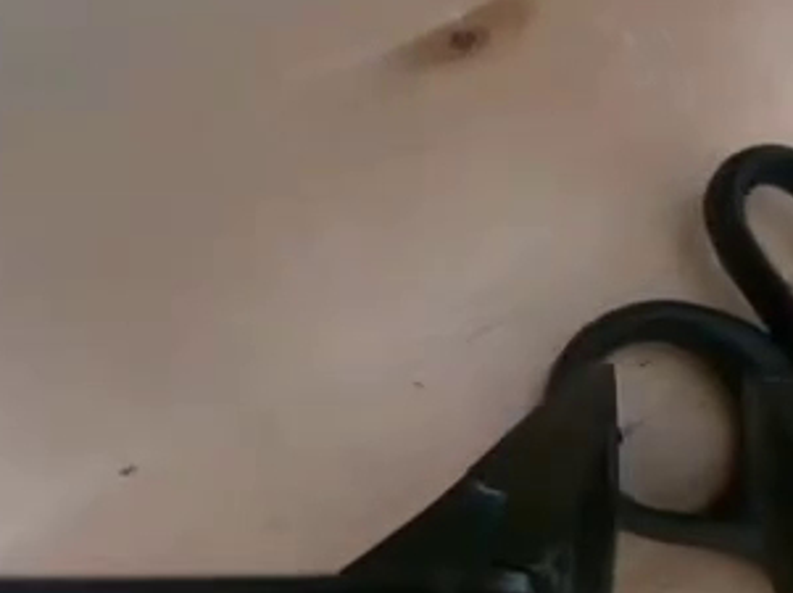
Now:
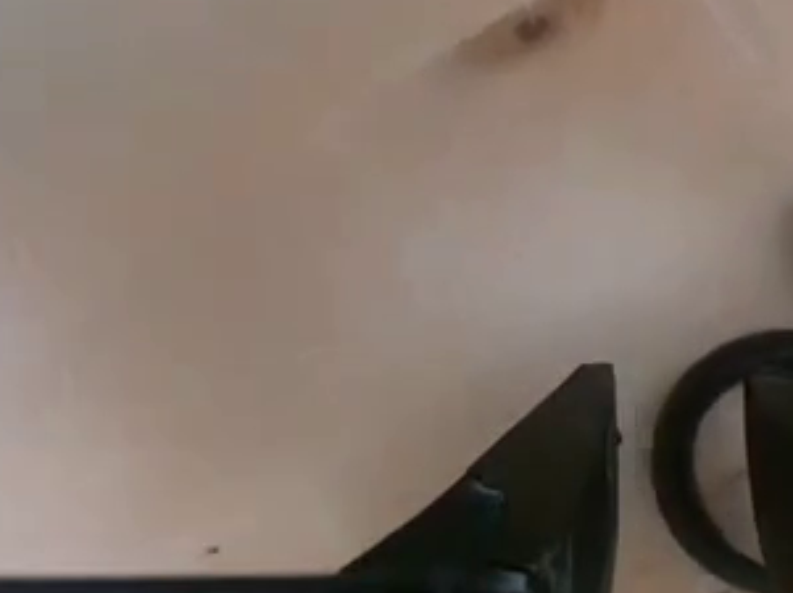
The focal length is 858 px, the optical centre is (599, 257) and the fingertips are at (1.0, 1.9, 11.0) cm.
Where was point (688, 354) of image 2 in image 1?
[579, 319]
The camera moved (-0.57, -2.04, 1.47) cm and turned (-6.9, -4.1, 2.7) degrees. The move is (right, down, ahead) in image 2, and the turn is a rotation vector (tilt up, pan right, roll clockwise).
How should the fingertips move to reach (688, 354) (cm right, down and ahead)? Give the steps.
Same point in image 1: (579, 319)
Lens distortion: small
Corrected for the turn = (579, 319) rotated by (6.9, 4.1, -2.7) degrees = (641, 215)
Parallax in y = 215 - 354 = -139 px
Pixels from centre = 215 - 257 = -42 px
Depth = (focal length * move down - pixels from centre * move ahead) / parallax = (858 * (-2.04) - (-42) * 1.47) / (-139) = (-1750.32 - (-61.74)) / (-139) = -1688.58 / (-139) = 12.1 cm
Right of the camera = (x - centre x) * depth / focal length = (688 - 599) * 12.1 / 858 = 1.3 cm
Down from the camera = (y - centre y) * depth / focal length = (354 - 257) * 12.1 / 858 = 1.4 cm
Offset = (right, down, depth) - fingertips = (1.3, 1.4, 12.1) - (1.0, 1.9, 11.0) = (0.3, -0.5, 1.1) cm
Between the fingers? maybe
